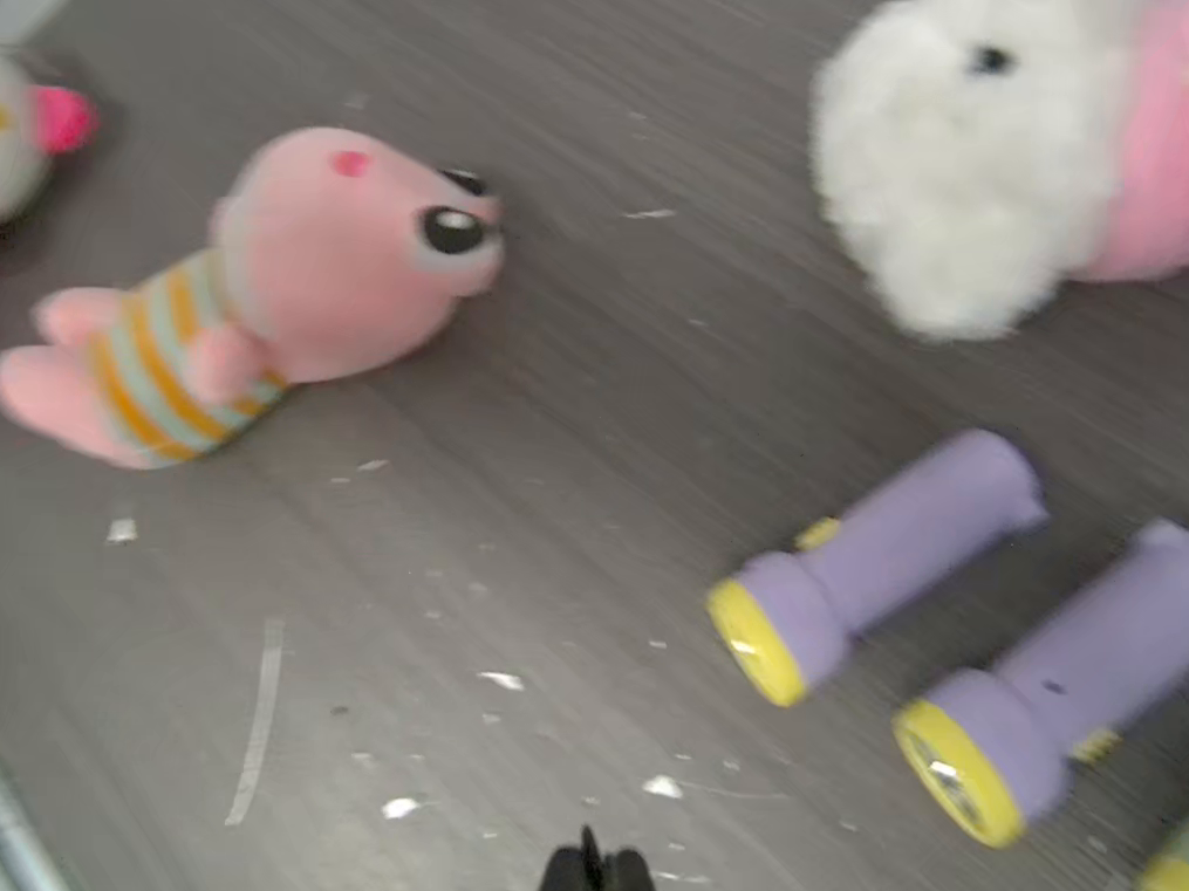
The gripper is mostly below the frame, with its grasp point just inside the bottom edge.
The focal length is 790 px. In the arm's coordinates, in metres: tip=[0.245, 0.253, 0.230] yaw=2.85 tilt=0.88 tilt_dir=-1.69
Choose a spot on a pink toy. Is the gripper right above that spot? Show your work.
Pink toy: pixel (313, 276)
Going straight down, the gripper lands at: (739, 827)
Error right in the picture: about -0.150 m
Error up in the picture: about 0.182 m
Picture right, in the arm's axes = (cos(yaw), sin(yaw)) = (cos(2.85), sin(2.85)) = (-0.958, 0.287)
Picture up, in the arm's axes = (-sin(yaw), cos(yaw)) = (-0.287, -0.958)
Move = error right * picture right + error up * picture up = -0.150 * (-0.958, 0.287) + 0.182 * (-0.287, -0.958) = (0.091, -0.217) m
Target = tip + move = (0.245, 0.253) + (0.091, -0.217) = (0.336, 0.036) m
Length of the move = sqrt(0.091^2 + (-0.217)^2) = 0.235 m
Lined up (within 0.02 m)? 0.235 >= 0.02, so no
